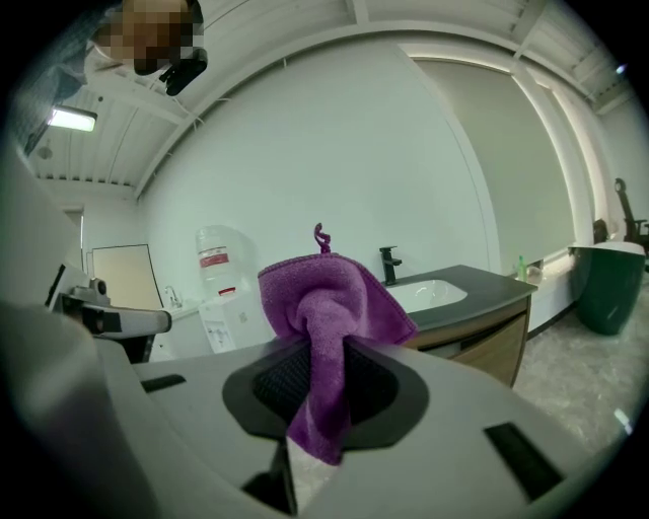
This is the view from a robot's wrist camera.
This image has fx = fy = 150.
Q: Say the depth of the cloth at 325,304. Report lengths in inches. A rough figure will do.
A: 4 in.
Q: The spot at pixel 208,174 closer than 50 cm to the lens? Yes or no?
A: No.
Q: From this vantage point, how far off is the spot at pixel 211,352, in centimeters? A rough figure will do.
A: 118 cm.
